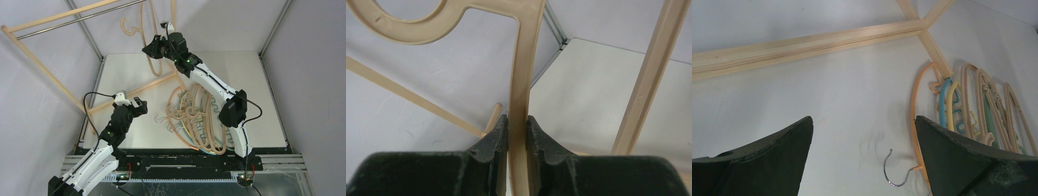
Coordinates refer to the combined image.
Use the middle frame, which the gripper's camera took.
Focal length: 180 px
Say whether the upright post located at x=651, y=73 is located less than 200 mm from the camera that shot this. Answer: Yes
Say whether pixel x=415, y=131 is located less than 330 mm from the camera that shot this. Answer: No
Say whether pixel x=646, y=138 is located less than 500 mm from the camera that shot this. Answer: Yes
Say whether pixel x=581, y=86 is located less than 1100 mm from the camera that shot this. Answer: Yes
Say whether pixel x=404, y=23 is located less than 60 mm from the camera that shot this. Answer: No
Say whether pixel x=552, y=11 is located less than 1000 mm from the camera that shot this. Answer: Yes
